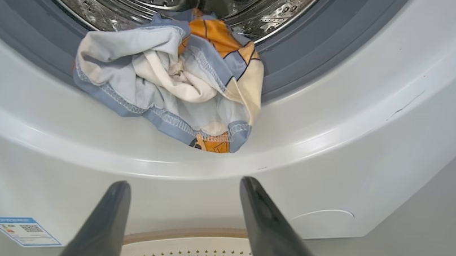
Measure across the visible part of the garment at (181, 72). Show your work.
Real size ≈ 13.7 cm
Endpoints: (89, 32), (260, 107)
Apparent size = sqrt((260 - 89)^2 + (107 - 32)^2) = 187 px
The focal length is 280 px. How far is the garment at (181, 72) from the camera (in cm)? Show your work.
Depth = focal length * real size / apparent size = 280 * 13.7 / 187 = 20.5 cm
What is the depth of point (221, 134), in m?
0.239
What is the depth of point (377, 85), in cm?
23.4
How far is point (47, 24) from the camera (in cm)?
21.9
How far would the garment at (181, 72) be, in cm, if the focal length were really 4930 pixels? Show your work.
Depth = focal length * real size / apparent size = 4930 * 13.7 / 187 = 361.2 cm
